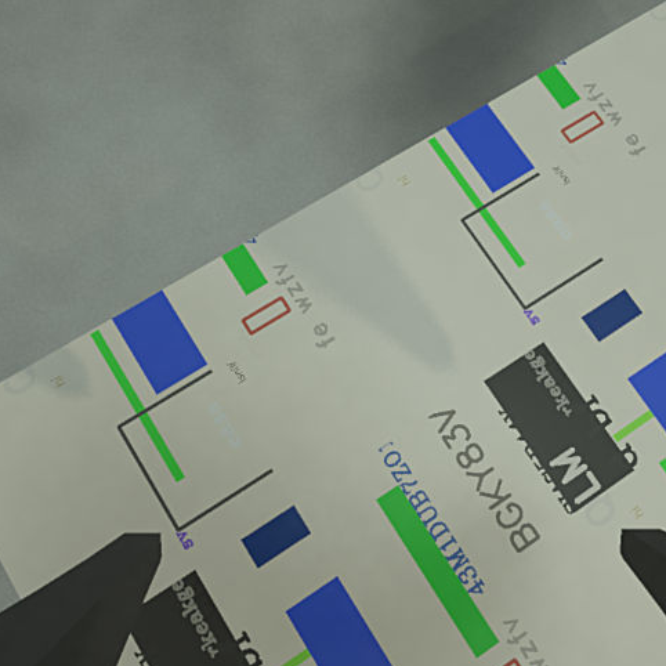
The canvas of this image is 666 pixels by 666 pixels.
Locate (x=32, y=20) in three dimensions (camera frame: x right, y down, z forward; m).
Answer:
(-0.094, -0.098, 0.196)

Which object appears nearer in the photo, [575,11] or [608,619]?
[608,619]

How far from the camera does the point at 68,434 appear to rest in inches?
5.55

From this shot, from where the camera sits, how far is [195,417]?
0.471 ft

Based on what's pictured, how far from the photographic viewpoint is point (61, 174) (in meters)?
0.185

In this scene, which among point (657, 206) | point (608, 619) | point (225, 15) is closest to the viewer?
point (608, 619)

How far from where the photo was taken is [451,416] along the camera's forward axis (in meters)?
0.147

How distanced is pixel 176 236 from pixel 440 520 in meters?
0.108

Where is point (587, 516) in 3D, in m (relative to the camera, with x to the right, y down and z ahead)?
(0.059, 0.043, 0.144)

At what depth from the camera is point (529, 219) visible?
161 millimetres

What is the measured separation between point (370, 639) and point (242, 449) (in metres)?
0.051

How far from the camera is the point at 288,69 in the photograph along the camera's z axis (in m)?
0.197

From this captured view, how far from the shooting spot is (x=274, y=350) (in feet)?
0.487

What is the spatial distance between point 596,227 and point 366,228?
0.194ft

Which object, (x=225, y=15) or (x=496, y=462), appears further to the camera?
(x=225, y=15)

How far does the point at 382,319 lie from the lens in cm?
15.2

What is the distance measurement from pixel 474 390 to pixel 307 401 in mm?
40
